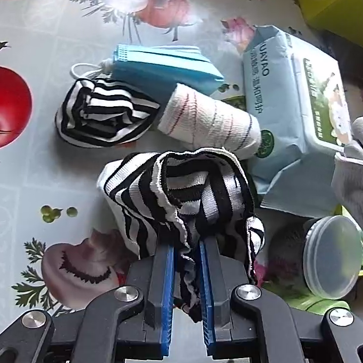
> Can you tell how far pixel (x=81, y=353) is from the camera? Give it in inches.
2.2 inches
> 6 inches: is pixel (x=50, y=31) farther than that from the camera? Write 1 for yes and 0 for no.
1
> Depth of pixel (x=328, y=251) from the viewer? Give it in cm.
21.1 centimeters
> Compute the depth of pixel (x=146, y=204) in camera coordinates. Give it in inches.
4.3 inches
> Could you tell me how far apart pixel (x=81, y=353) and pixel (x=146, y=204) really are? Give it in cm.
6.3 centimeters
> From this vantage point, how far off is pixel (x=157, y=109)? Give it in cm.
22.0 centimeters
